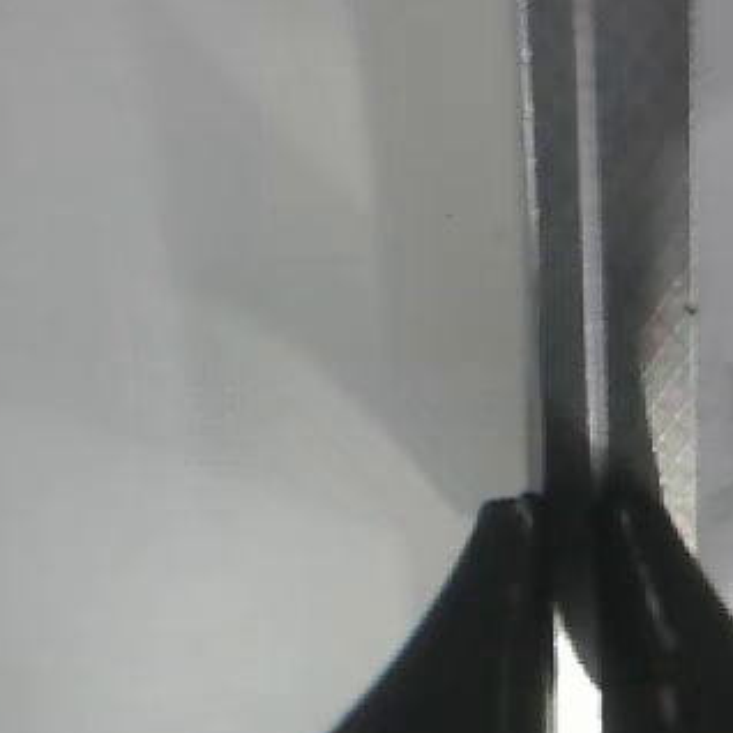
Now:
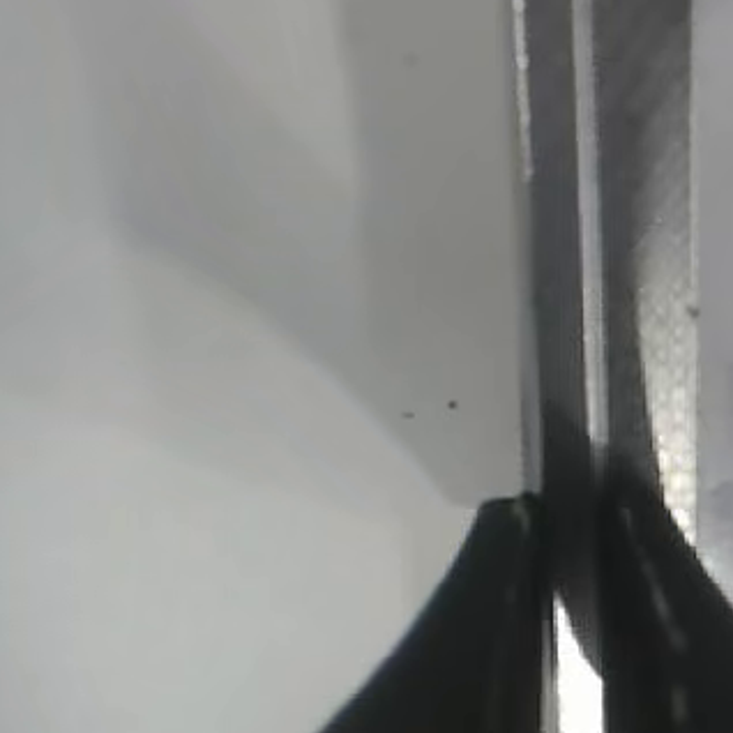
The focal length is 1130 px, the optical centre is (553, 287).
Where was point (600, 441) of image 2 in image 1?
moved
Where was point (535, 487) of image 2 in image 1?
on the gripper
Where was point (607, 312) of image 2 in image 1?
moved
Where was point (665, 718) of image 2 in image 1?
on the gripper
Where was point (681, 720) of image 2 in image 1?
on the gripper
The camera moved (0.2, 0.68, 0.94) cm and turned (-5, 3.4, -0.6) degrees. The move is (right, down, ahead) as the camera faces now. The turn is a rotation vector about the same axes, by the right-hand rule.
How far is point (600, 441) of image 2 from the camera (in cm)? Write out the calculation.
Same point in image 1: it moved, so can't triangulate
Estimated depth ≈ 12.5 cm
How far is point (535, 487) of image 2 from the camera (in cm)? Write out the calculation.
Same point in image 1: it moves with the camera, so can't triangulate
Estimated depth ≈ 12.8 cm
